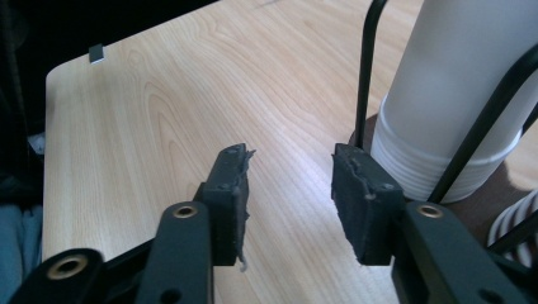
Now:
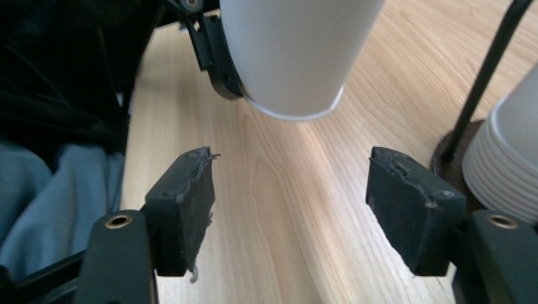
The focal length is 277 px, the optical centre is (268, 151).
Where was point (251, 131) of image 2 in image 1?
[178, 157]
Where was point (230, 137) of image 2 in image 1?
[157, 167]
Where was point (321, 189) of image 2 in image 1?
[253, 202]
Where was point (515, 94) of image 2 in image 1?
[392, 90]
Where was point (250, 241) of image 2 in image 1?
hidden
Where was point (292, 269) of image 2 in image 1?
[235, 288]
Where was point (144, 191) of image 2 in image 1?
[68, 244]
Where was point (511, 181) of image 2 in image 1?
[405, 165]
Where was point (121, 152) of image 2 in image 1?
[38, 205]
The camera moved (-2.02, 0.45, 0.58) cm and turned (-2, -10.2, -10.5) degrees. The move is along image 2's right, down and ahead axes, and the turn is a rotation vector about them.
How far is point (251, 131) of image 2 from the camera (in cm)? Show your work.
Match in image 1: (178, 157)
Lens distortion: small
Corrected for the turn = (178, 157) rotated by (2, 10.2, 10.5) degrees = (231, 136)
Shift in x = 231 − 251 = -20 px
Pixels from centre = 231 − 268 = -37 px
Depth = (focal length × move right − pixels from centre × move ahead) ÷ shift = (277 × (-2.02) − (-37) × 0.58) ÷ (-20) = (-559.54 − (-21.46)) ÷ (-20) = -538.08 ÷ (-20) = 26.9 cm
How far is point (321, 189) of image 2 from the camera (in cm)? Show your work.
Match in image 1: (253, 202)
Lens distortion: small
Corrected for the turn = (253, 202) rotated by (2, 10.2, 10.5) degrees = (294, 193)
Shift in x = 294 − 321 = -27 px
Pixels from centre = 294 − 268 = 26 px
Depth = (focal length × move right − pixels from centre × move ahead) ÷ shift = (277 × (-2.02) − 26 × 0.58) ÷ (-27) = (-559.54 − 15.08) ÷ (-27) = -574.62 ÷ (-27) = 21.3 cm
